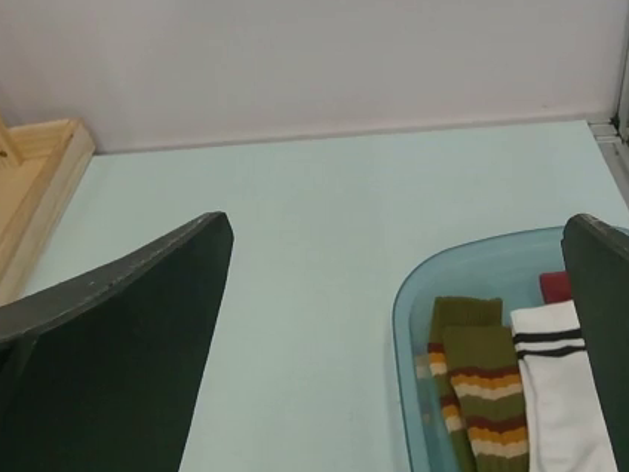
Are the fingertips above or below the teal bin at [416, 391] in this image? above
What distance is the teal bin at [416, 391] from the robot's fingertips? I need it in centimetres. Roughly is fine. 30cm
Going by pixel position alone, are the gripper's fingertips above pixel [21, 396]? yes
